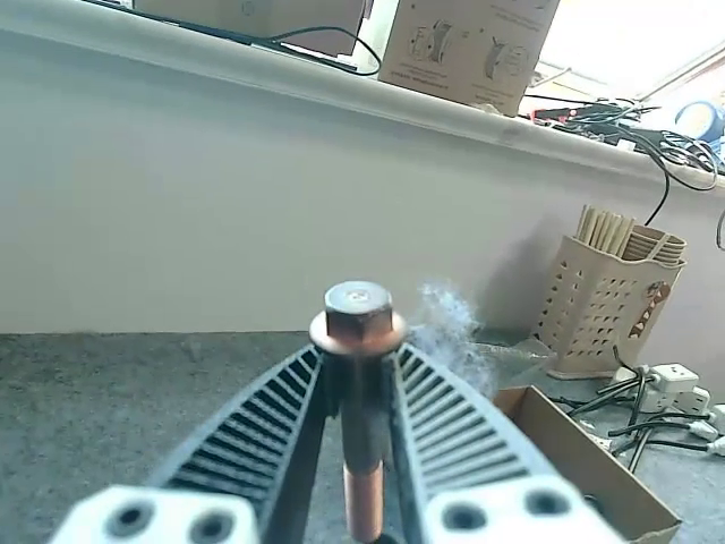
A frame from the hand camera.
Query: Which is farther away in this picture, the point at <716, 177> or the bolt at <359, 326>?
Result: the point at <716, 177>
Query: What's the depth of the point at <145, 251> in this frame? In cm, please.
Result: 44.9 cm
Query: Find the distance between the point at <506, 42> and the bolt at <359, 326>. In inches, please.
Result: 20.8 in
